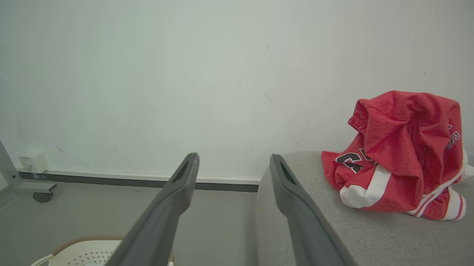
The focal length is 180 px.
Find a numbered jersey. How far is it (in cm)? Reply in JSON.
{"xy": [397, 169], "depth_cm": 23.3}
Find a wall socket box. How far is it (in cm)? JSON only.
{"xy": [35, 163], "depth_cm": 77.9}
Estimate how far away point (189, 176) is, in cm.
9.0
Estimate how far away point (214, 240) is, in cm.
62.7
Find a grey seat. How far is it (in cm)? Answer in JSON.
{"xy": [390, 239], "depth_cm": 23.1}
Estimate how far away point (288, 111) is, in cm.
67.2
